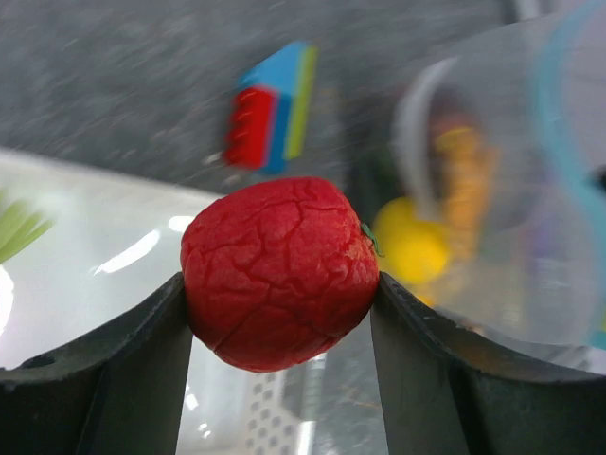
Compute the depth of the red toy fruit at (279, 271) in camera coordinates. (in metres) 0.11m
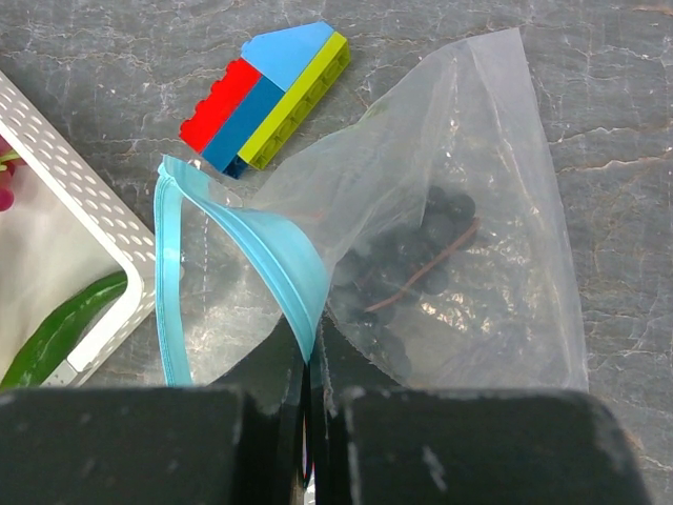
Compute the depth of the surface at (222, 239) in camera coordinates. (in metres) 0.31m
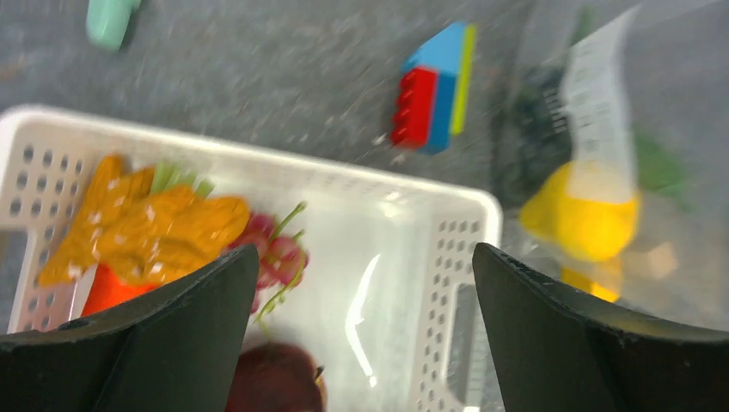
Compute the depth of the orange carrot at (146, 227) in camera coordinates. (in metres) 0.22m
